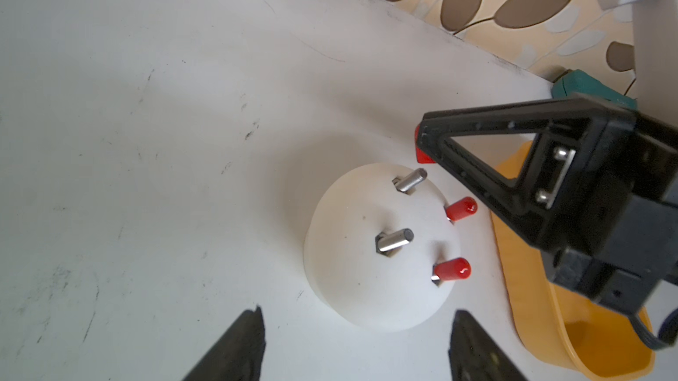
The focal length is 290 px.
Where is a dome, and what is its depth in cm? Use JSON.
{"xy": [337, 288], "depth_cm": 18.4}
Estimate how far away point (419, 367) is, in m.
0.27
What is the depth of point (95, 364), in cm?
18.4
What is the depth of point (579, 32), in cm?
53.3
